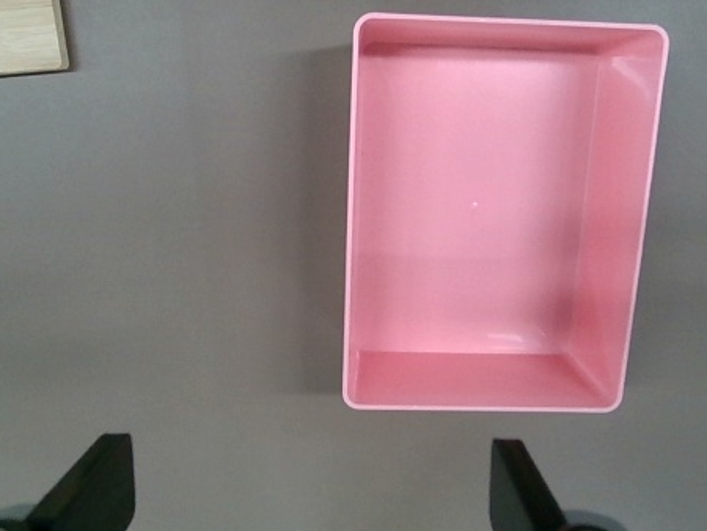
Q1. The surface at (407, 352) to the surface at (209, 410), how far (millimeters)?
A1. 210

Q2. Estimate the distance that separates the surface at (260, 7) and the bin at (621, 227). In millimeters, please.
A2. 369

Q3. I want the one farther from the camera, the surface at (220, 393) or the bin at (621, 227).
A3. surface at (220, 393)

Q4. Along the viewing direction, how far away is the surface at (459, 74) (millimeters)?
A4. 546

